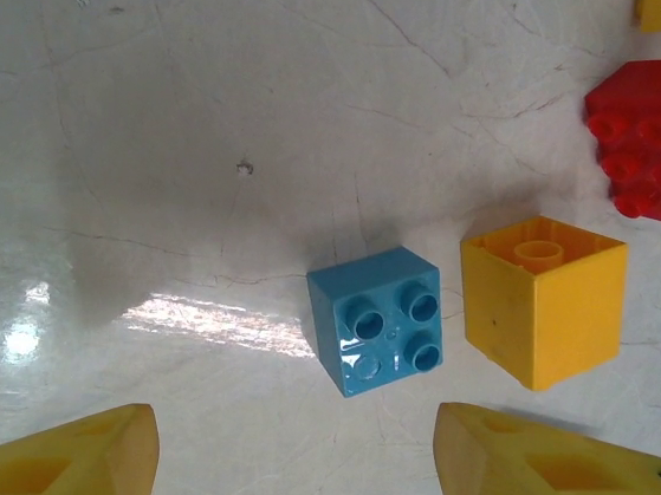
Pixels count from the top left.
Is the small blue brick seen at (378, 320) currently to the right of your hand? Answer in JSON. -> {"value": true}
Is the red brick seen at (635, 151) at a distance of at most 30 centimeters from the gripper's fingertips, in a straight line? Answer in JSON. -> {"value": true}
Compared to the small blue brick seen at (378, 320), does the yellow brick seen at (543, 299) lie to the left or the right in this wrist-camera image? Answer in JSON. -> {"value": "right"}
